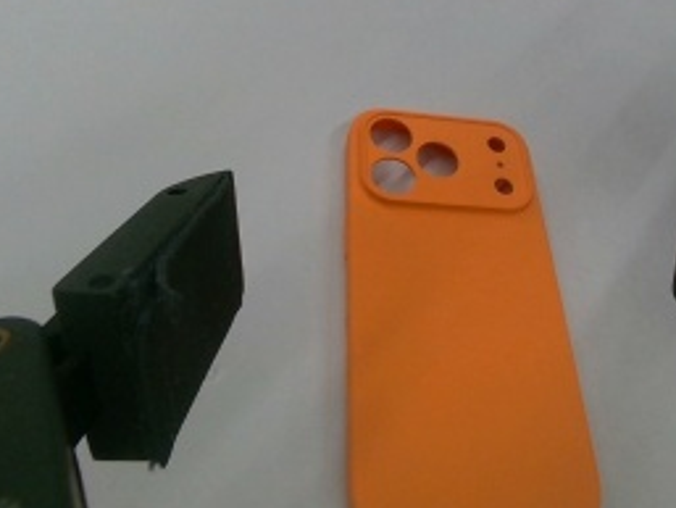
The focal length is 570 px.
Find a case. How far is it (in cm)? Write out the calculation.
Pixel: (461, 327)
Endpoints: (349, 313), (564, 310)
Size in pixels = sqrt((564 - 349)**2 + (313 - 310)**2) = 215 px
Real size ~ 7.5 cm
Depth = focal length * real size / size in pixels = 570 * 7.5 / 215 = 19.9 cm
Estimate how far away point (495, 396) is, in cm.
17.8
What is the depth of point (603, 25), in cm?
31.4
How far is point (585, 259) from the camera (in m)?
0.226
